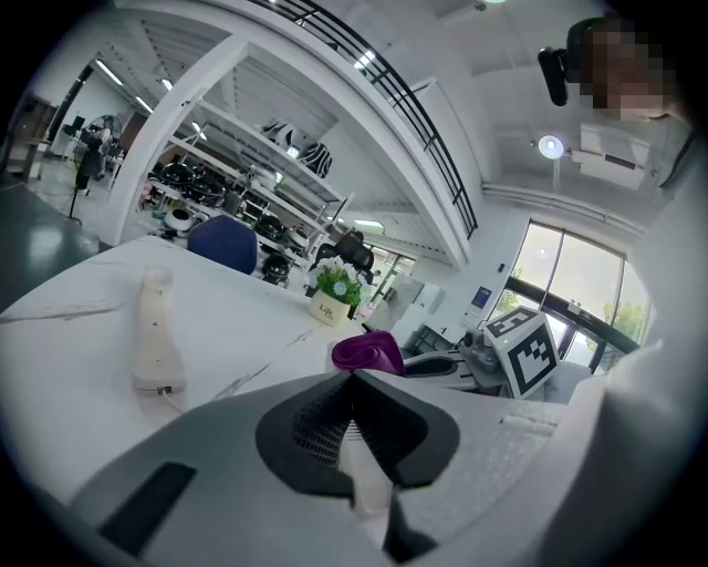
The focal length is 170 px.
the spot at pixel <470, 238> depth value (feet): 11.8
the spot at pixel <434, 188> depth value (feet): 7.0
the spot at pixel <337, 167> depth value (feet): 9.6
the spot at pixel <427, 290> depth value (feet): 12.1
the spot at pixel <326, 150> depth value (feet): 5.0
the spot at pixel <339, 162> depth value (feet): 8.9
range to the spot at pixel <248, 237> (feet): 3.1
the spot at pixel <434, 188> → the spot at pixel <326, 150> length (feet): 5.3
